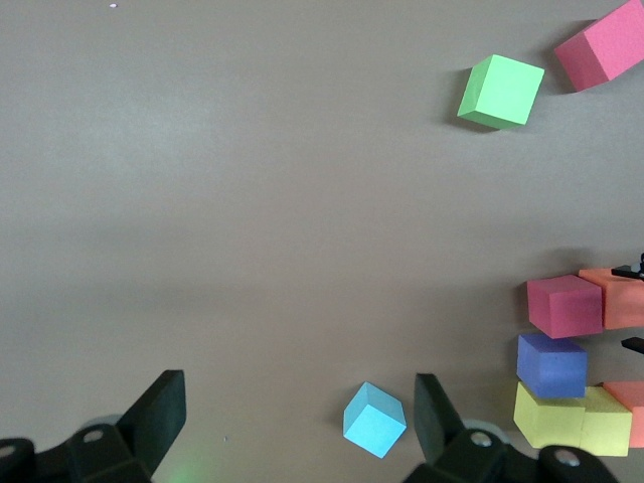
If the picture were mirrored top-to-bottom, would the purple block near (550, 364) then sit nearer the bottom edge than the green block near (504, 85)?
No.
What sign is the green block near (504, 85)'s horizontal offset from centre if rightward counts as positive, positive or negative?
Positive.
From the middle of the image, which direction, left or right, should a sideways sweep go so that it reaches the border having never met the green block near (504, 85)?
Left.
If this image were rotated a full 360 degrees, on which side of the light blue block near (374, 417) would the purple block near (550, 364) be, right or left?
Right.
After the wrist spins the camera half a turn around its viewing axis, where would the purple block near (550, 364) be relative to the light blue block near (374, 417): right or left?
Left.
